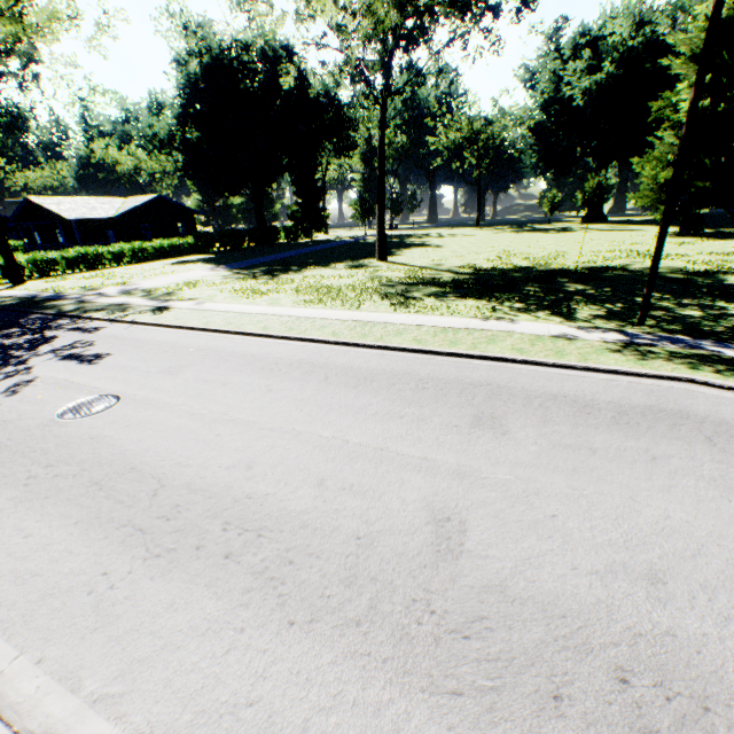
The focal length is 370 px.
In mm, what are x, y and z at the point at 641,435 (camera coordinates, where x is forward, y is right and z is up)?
(5914, 4426, -1100)

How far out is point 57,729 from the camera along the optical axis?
9.35ft

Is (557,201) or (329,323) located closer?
(329,323)

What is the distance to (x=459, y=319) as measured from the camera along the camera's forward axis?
12.2 metres

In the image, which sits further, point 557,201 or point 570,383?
point 557,201

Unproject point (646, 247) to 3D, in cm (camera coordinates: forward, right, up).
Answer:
(2755, 2096, 900)

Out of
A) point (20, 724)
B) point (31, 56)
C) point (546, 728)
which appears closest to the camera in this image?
point (546, 728)

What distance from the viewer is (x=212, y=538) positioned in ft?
14.7

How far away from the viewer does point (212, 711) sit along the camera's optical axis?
2900 mm

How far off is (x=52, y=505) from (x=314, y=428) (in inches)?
153

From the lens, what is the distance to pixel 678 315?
1162 centimetres

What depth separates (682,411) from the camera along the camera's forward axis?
651 cm

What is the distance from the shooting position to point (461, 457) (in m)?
5.65

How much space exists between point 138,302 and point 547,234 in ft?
139

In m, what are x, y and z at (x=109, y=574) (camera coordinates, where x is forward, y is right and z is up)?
(4.09, -2.87, -2.31)

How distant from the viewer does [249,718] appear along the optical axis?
9.34ft

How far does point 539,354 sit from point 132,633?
8.94m

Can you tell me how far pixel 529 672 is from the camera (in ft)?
9.91

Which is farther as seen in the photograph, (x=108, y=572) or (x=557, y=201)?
(x=557, y=201)

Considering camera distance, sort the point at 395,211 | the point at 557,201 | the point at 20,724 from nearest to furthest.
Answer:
the point at 20,724 → the point at 557,201 → the point at 395,211

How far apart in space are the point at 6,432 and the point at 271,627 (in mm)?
7155

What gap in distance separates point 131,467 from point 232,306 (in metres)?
11.0

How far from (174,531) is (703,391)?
30.9 ft
